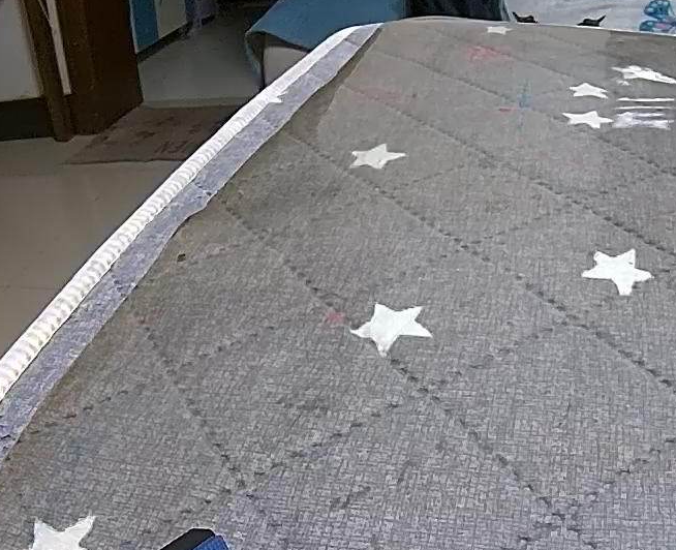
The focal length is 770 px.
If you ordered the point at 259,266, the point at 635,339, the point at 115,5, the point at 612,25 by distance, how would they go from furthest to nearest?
the point at 115,5 > the point at 612,25 > the point at 259,266 > the point at 635,339

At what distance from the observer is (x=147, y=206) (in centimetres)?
33.2

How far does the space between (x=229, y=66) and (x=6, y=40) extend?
2.853 feet

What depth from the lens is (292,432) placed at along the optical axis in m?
0.199

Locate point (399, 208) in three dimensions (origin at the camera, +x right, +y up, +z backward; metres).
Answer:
(0.023, 0.026, -0.300)

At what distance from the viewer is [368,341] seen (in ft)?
0.751

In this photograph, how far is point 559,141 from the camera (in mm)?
347

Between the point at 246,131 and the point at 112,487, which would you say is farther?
the point at 246,131

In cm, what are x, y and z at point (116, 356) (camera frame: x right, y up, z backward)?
(-7.1, -2.4, -23.9)

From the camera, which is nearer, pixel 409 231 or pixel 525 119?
pixel 409 231

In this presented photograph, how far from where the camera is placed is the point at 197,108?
2517 millimetres

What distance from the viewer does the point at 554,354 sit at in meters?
0.213

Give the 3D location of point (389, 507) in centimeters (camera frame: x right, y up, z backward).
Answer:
(1.1, -5.3, -17.3)

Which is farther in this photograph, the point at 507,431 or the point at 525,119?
the point at 525,119

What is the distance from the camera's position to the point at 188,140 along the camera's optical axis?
2280mm

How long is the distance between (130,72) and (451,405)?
102.61 inches

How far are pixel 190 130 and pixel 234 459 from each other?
2246mm

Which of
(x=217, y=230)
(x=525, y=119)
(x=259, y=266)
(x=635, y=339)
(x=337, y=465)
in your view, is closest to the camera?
(x=337, y=465)

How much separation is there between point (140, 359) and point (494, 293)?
0.374 ft

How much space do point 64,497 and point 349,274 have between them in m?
0.120

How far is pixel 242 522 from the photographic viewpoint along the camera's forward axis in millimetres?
175

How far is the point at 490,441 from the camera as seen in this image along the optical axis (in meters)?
0.187

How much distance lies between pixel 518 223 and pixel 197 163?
6.34 inches
